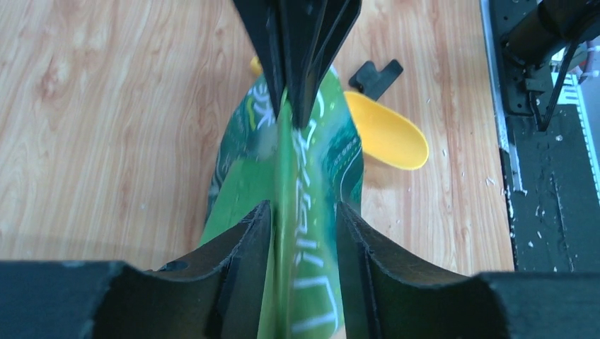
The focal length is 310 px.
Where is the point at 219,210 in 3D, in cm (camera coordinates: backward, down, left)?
(-19.2, 2.4, 5.4)

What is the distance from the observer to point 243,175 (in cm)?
19.5

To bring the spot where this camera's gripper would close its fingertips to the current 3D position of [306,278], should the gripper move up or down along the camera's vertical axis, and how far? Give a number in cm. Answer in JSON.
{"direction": "down", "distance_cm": 3.8}

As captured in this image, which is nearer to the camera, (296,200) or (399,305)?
(399,305)

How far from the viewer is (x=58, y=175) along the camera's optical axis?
1.077 ft

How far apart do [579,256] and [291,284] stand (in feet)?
1.28

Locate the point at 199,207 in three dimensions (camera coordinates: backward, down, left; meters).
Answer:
(-0.334, 0.038, 0.116)

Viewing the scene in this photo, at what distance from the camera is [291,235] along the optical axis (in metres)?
0.15

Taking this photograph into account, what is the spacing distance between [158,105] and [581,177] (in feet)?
1.75

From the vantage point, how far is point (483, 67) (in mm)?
423

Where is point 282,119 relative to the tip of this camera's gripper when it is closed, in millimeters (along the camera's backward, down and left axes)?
(-12, -45, 11)

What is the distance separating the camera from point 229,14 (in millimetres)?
406

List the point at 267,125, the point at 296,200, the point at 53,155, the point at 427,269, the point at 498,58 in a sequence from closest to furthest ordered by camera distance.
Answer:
the point at 427,269 < the point at 296,200 < the point at 267,125 < the point at 53,155 < the point at 498,58

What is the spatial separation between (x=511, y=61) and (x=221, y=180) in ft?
1.37

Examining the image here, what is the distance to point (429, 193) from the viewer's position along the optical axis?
36.4 centimetres

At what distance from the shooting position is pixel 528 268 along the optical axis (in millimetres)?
349

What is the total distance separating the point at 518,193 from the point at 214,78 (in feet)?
1.32

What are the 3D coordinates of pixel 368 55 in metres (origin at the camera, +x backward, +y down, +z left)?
(-0.409, -0.157, -0.084)

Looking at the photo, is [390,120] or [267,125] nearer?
[267,125]

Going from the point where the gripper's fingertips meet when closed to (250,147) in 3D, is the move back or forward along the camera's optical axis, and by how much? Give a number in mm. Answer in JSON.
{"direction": "forward", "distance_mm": 70}

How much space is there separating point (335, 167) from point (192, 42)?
0.926 feet

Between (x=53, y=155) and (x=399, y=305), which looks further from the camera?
(x=53, y=155)

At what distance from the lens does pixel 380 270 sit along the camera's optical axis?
71 millimetres

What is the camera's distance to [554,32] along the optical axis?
14.27 inches

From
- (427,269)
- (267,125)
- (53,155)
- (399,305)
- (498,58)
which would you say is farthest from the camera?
(498,58)

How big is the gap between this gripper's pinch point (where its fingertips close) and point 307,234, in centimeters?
3.1

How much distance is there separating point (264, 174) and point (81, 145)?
0.27 m
